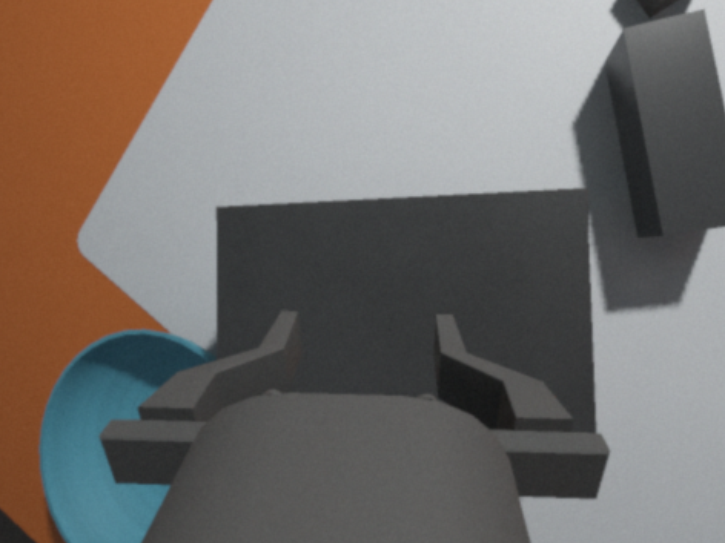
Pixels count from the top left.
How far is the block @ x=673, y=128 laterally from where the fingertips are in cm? right by 15.4
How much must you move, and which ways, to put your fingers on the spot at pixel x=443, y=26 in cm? right by 4.0 / up by 10.3 / forward by 21.4
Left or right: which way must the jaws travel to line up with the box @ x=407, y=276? right
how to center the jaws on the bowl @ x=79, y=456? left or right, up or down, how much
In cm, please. left by 23.1 / down by 19.7
